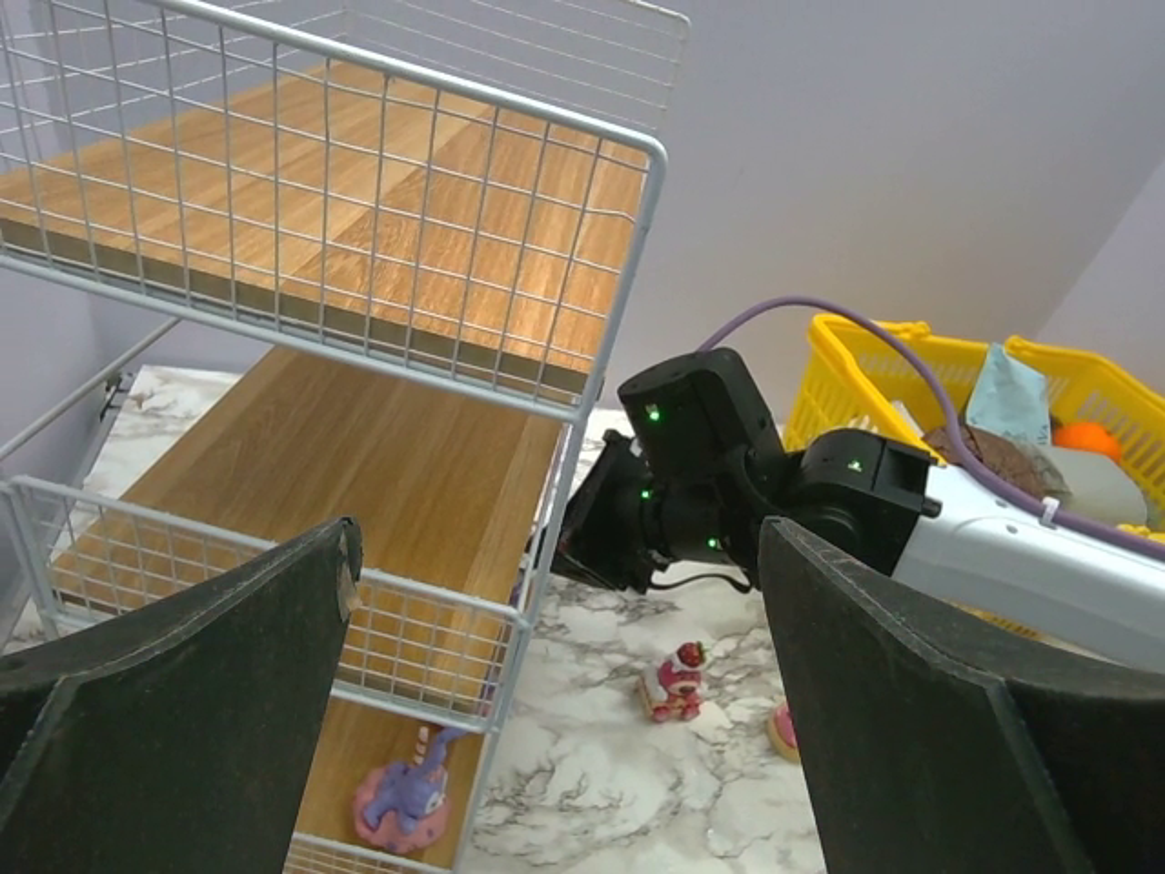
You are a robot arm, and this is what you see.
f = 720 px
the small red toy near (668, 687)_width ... 53 millimetres.
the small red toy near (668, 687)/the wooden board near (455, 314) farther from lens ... The small red toy.
